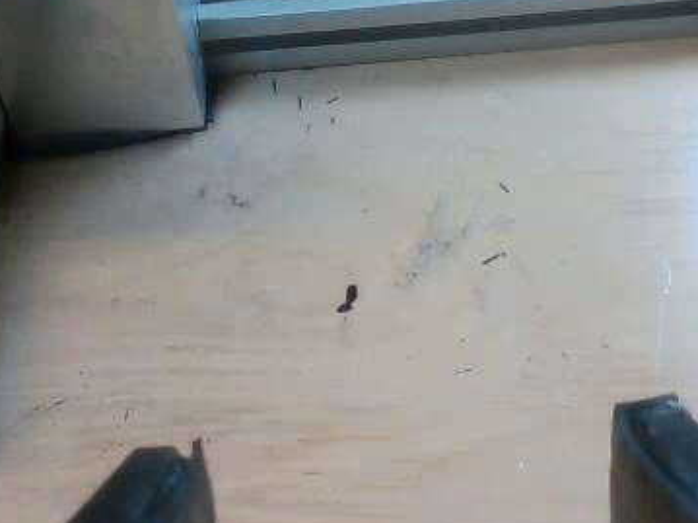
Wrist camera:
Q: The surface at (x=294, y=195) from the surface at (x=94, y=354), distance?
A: 10.0 cm
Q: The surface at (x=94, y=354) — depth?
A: 42.1 cm
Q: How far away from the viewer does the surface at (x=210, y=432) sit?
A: 39.4 cm
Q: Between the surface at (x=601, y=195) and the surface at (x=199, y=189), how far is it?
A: 15.7 cm
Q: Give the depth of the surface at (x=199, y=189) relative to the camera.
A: 47.2 cm
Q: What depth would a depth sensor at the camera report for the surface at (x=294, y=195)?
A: 46.4 cm
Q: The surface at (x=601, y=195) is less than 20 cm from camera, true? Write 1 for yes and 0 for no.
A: 0
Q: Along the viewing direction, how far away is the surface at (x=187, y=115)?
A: 48.5 cm
